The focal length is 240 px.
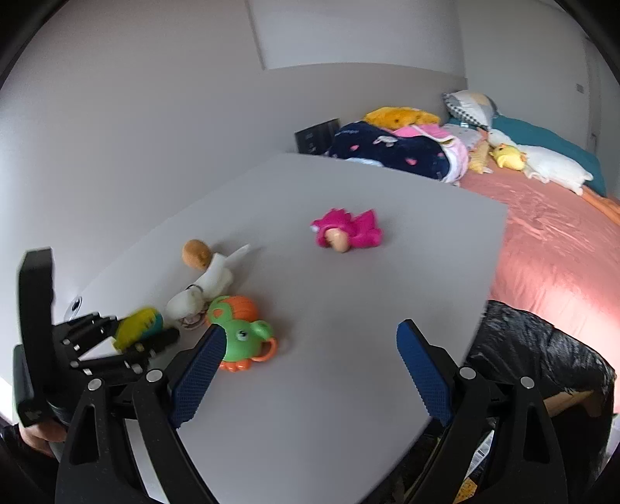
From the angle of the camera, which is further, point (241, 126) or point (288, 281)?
point (241, 126)

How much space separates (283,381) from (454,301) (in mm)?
153

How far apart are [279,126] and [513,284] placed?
31.46 inches

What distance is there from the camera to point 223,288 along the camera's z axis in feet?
0.684

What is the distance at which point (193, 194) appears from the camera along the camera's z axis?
0.428 m

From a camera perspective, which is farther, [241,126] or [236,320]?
[241,126]

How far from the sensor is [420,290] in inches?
7.55

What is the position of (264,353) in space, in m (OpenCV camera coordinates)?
(-0.036, 0.068, 0.164)

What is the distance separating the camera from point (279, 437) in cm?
12.6

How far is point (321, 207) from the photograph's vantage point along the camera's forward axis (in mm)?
316

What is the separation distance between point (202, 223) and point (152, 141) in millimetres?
194

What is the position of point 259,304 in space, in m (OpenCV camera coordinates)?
(-0.049, 0.039, 0.213)

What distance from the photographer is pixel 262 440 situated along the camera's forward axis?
0.125 m

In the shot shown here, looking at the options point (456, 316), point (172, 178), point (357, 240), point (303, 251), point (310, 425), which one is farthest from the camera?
point (172, 178)

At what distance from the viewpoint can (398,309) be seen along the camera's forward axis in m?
0.183

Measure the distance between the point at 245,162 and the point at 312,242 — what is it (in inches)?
13.06

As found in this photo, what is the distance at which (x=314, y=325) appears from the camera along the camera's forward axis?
18.8 centimetres

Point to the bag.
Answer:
(543, 349)
